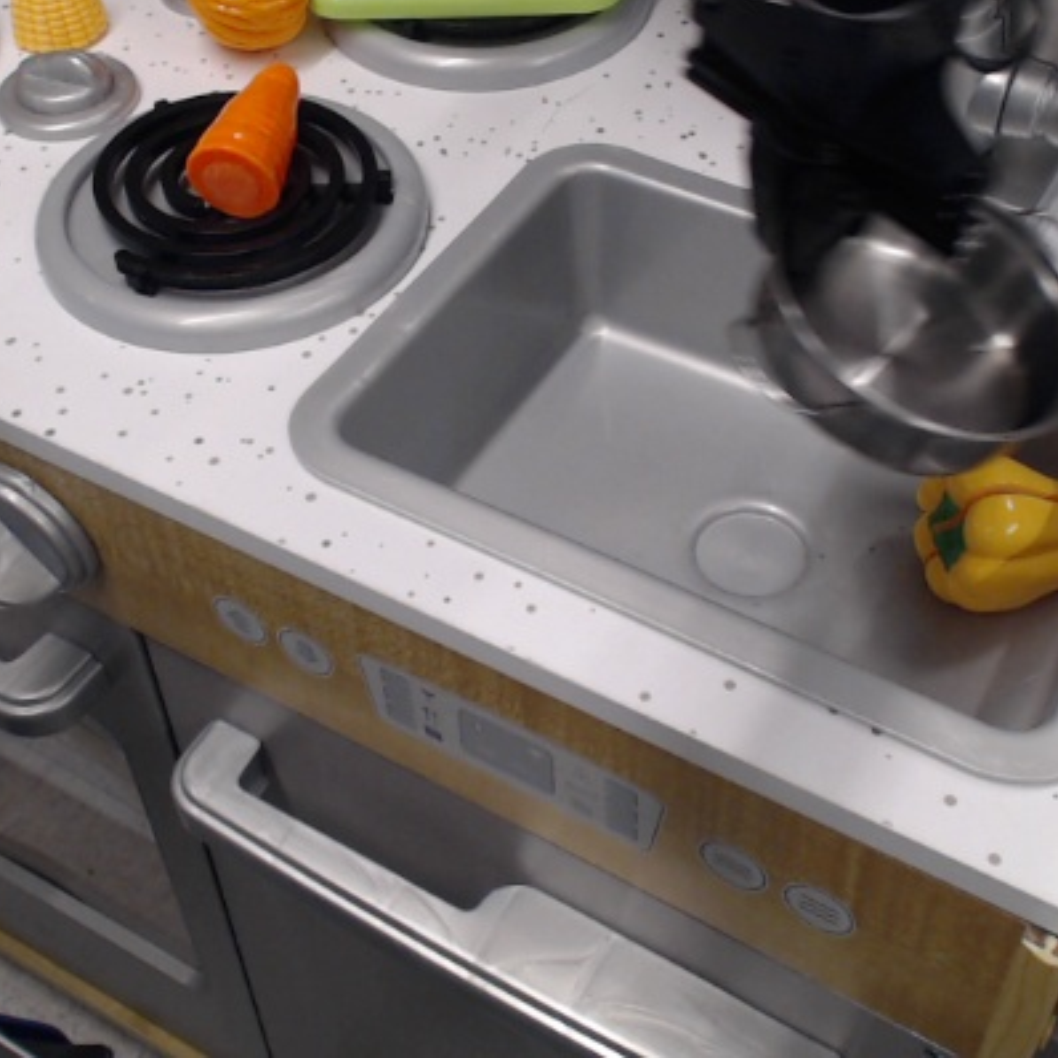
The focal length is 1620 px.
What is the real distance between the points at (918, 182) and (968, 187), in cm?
2.7
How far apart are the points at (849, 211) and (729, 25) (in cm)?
6.3
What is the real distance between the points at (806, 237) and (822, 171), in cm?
3.0
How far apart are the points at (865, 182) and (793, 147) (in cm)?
2.4
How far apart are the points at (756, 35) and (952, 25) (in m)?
0.054
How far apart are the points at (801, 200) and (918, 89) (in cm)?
6.0
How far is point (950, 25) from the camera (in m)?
0.437
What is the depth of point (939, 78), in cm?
44.4
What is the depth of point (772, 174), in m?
0.468
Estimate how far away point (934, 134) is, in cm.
43.3
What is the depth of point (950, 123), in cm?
43.5
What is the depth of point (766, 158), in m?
0.465
